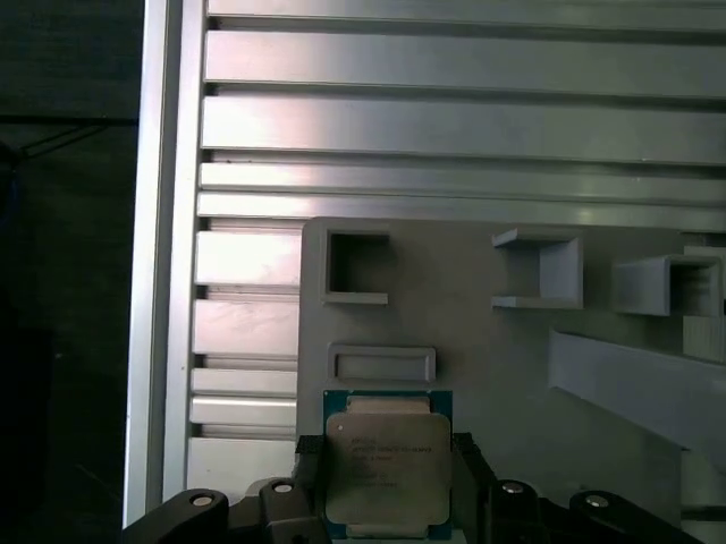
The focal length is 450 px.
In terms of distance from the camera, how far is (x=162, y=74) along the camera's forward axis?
0.263 m

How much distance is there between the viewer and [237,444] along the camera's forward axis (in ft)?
0.845

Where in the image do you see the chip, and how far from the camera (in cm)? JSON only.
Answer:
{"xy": [386, 465], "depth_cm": 15.1}

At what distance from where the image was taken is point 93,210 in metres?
1.122

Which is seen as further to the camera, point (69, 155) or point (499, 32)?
point (69, 155)

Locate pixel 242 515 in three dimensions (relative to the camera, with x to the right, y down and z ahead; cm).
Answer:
(-2.7, 5.5, 10.4)

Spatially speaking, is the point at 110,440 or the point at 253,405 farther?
the point at 110,440

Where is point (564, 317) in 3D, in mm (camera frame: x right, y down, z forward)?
(115, 23, 253)

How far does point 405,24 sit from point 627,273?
19.2 centimetres

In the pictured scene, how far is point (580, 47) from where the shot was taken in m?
0.264

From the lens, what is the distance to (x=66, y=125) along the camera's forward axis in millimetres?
952

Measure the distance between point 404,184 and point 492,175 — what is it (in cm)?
5.2

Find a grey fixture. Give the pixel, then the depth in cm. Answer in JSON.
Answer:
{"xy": [477, 329], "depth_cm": 25.3}

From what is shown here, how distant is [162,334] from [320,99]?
6.55 inches

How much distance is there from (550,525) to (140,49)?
1.362 meters

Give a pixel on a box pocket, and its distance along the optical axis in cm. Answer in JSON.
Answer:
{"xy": [357, 268], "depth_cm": 25.4}

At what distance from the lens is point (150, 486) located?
0.842 ft

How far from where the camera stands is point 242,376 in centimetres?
25.9

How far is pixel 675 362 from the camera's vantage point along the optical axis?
0.152 m

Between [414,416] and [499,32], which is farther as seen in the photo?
[499,32]
